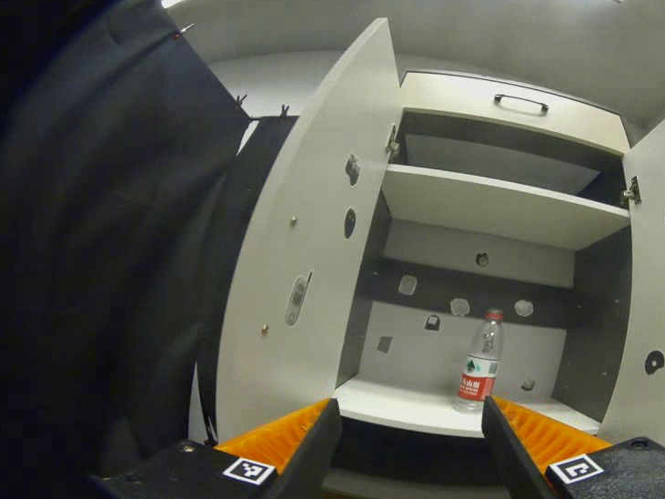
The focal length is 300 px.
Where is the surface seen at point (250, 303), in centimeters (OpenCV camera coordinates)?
(-5.9, 4.2, 19.8)

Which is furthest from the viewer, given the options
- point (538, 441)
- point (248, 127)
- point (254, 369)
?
point (248, 127)

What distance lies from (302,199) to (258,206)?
1.79 inches

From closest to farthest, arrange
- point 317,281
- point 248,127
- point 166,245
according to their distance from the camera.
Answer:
point 317,281 < point 166,245 < point 248,127

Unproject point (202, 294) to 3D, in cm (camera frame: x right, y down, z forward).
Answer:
(-48.0, 17.2, 97.0)

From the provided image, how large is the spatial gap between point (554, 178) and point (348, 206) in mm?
520

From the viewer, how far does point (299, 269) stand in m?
0.259

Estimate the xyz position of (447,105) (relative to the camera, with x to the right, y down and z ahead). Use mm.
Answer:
(193, -311, 452)

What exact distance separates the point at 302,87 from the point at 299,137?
146.8 cm

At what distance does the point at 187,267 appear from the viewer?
895mm

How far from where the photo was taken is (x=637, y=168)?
0.277m

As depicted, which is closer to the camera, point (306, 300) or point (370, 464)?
point (306, 300)

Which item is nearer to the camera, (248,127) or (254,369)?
(254,369)

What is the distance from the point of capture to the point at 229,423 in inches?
6.81

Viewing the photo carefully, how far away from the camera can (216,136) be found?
944mm

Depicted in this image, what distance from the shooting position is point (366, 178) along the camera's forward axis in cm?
37.8

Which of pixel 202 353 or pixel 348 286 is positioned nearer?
pixel 348 286

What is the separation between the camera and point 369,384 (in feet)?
1.863

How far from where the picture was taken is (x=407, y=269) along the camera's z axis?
662 millimetres

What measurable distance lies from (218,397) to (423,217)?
1.927 ft

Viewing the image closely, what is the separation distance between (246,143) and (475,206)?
981 mm

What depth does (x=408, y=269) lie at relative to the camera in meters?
0.661

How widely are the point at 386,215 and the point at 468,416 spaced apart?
1.648 feet
